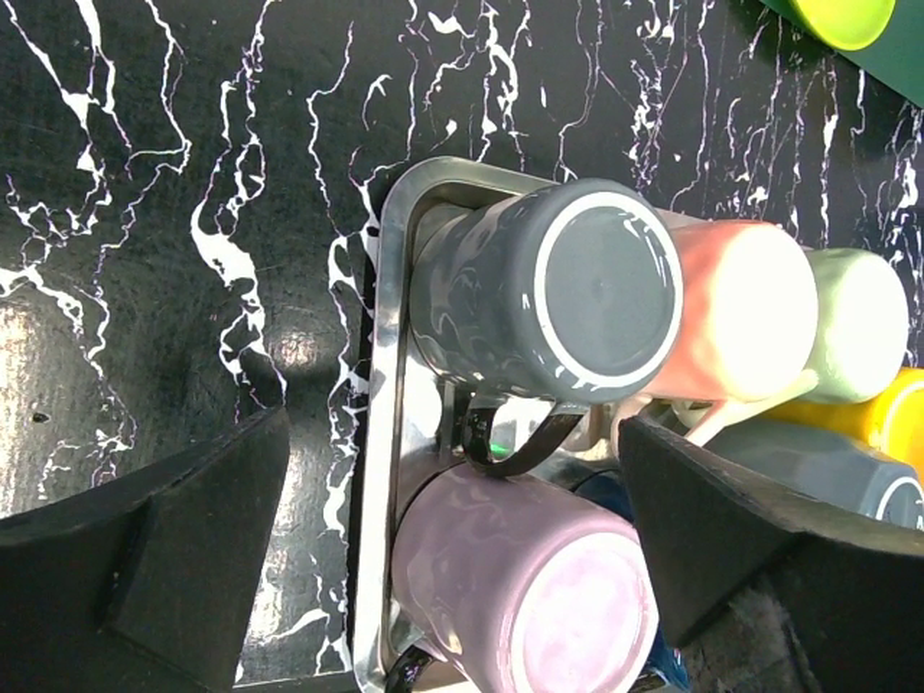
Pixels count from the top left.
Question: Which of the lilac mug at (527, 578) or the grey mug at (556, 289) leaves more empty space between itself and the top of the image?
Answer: the lilac mug

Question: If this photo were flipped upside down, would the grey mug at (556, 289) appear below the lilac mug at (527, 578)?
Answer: yes

